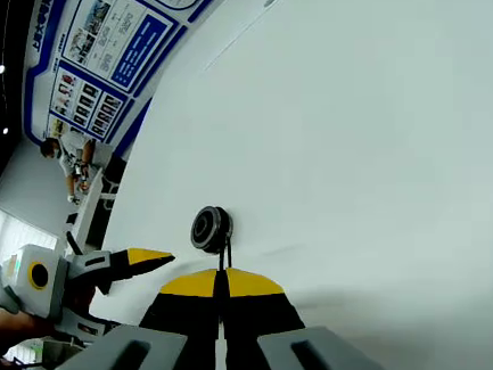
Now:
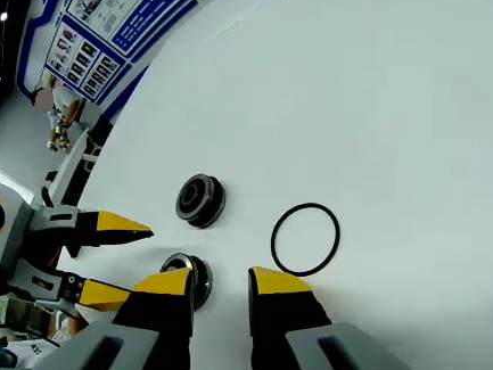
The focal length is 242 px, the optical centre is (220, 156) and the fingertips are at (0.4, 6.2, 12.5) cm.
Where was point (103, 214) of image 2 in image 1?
[131, 251]
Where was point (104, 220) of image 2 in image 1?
[133, 255]
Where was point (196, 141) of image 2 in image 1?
[203, 174]
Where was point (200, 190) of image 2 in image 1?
[209, 221]
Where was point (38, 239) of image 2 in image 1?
[75, 285]
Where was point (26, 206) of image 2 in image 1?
[63, 260]
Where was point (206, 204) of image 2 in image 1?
[216, 233]
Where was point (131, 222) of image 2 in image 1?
[156, 252]
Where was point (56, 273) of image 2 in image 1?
[99, 321]
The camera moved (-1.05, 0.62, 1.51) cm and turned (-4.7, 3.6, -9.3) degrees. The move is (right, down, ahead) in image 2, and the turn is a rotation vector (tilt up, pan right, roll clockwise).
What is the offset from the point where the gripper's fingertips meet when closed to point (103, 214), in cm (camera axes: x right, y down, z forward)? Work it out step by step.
In image 1: (131, 251)
Lens distortion: too large to triangulate
Depth by eye ≈ 18.3 cm
Right of the camera ≈ -9.9 cm
Down from the camera ≈ 4.9 cm
From the fingertips = (right, down, depth) - fingertips = (-9.9, 4.9, 18.3) - (0.4, 6.2, 12.5) = (-10.3, -1.3, 5.8) cm
Between the fingers? no
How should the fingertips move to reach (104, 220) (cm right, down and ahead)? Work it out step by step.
In image 1: (133, 255)
Lens distortion: too large to triangulate
Depth by eye ≈ 17.9 cm
Right of the camera ≈ -9.7 cm
Down from the camera ≈ 5.3 cm
From the fingertips = (right, down, depth) - fingertips = (-9.7, 5.3, 17.9) - (0.4, 6.2, 12.5) = (-10.1, -0.9, 5.4) cm
Between the fingers? no
